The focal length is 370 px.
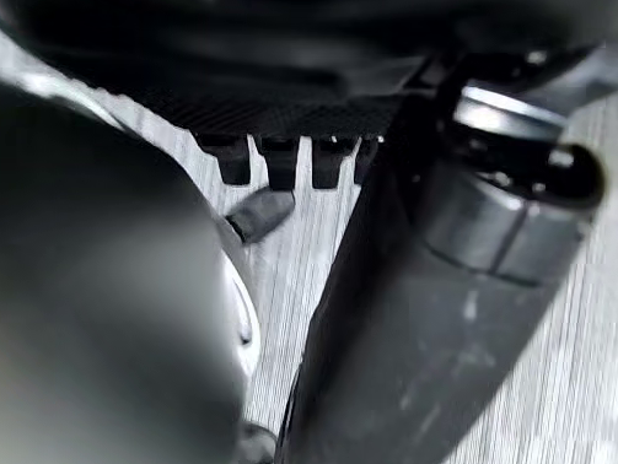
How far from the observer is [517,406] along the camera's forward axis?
65.2 cm

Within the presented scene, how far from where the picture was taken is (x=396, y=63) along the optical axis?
0.166 feet

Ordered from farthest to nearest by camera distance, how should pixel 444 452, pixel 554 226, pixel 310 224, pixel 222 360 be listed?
pixel 310 224
pixel 222 360
pixel 444 452
pixel 554 226

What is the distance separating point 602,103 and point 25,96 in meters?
0.835

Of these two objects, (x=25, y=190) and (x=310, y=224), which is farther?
(x=310, y=224)

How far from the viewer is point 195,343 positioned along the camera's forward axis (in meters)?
0.103

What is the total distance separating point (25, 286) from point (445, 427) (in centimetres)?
8.2

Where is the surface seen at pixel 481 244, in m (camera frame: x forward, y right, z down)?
(0.047, 0.022, 0.002)

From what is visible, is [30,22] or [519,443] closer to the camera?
[30,22]

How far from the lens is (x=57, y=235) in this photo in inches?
3.19

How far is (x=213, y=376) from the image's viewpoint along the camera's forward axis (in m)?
0.106

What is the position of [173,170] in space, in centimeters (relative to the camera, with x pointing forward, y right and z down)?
(13.2, -4.7, -2.2)

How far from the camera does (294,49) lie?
0.049m

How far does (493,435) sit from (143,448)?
742 millimetres

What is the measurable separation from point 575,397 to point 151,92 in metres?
0.839

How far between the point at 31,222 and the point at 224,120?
0.045 meters

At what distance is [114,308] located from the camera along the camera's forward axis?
0.086 m

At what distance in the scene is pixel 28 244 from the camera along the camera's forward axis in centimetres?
7.5

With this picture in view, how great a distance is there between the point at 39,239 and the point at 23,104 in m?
0.036

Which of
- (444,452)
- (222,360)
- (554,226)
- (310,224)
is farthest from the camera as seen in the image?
(310,224)

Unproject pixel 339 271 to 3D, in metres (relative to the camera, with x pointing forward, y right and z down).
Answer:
(0.068, 0.006, 0.007)

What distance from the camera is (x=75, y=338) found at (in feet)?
0.249

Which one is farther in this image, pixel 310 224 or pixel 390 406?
pixel 310 224
